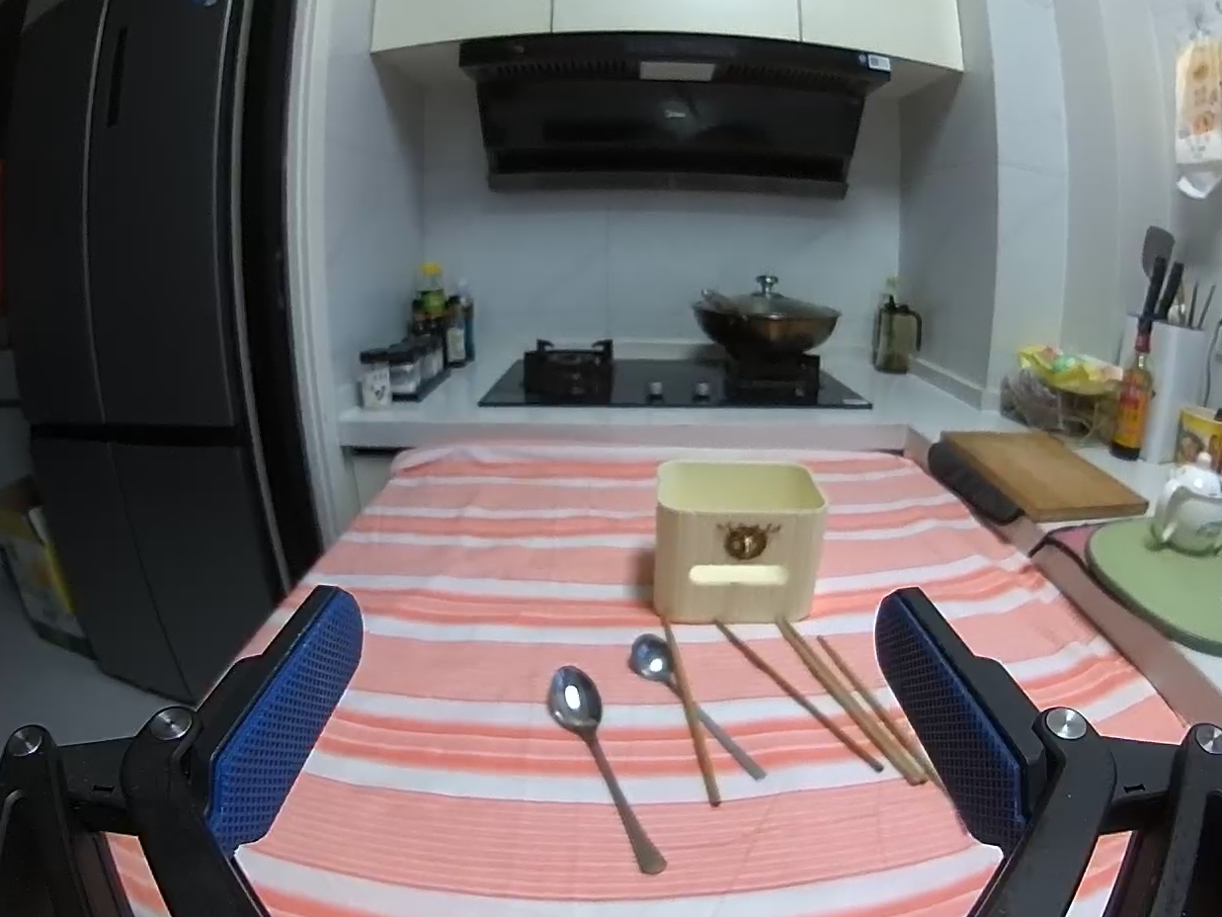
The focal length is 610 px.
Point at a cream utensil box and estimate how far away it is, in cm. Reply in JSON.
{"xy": [740, 533], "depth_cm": 53.3}
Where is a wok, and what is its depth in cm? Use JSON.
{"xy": [762, 323], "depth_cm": 113.7}
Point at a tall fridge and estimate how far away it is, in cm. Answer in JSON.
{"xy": [130, 359], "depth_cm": 94.0}
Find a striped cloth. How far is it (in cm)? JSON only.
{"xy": [449, 868], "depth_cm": 29.1}
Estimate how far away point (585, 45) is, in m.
1.027
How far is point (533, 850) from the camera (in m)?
0.311
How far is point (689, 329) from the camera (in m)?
1.550
